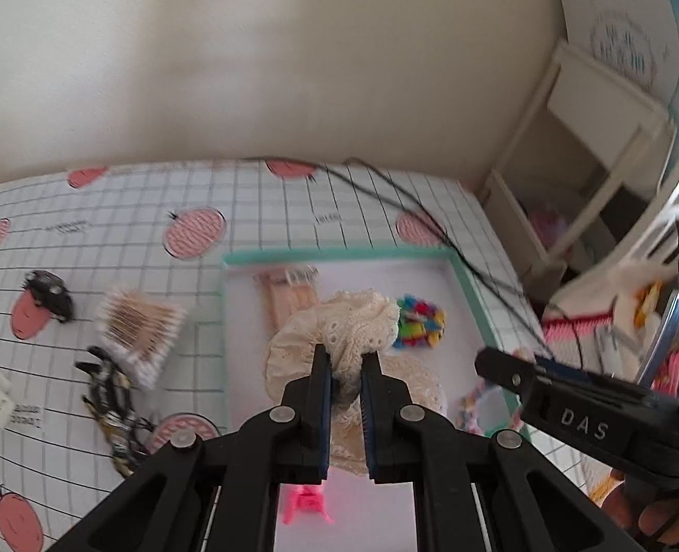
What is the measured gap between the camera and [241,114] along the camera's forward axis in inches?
15.13

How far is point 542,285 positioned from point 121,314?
0.51 metres

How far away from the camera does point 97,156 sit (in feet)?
1.20

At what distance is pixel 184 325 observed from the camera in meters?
0.24

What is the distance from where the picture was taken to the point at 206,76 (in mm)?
327

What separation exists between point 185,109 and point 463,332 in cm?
44.4

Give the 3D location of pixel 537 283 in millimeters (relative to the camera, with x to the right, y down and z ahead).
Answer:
(296, 12, 407)

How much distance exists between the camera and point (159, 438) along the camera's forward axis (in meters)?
0.18

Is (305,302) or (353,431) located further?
(305,302)

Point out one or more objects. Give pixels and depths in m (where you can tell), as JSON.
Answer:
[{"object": "mint-rimmed tray", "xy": [342, 256], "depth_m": 0.288}, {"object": "dark patterned hair tie", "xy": [110, 403]}, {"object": "black toy car", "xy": [50, 293]}, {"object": "pink clip", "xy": [305, 506], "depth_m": 0.161}, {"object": "checked tablecloth", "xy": [260, 206], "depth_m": 0.334}]

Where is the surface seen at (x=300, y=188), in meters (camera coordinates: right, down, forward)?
(-0.046, -0.103, 0.364)

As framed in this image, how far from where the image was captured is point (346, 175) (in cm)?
39.5

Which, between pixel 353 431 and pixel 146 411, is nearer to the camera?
pixel 353 431

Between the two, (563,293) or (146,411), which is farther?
(563,293)

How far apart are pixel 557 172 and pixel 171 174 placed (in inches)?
26.81

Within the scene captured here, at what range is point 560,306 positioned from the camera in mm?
308

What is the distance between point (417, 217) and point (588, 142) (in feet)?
0.88

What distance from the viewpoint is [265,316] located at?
0.26 m
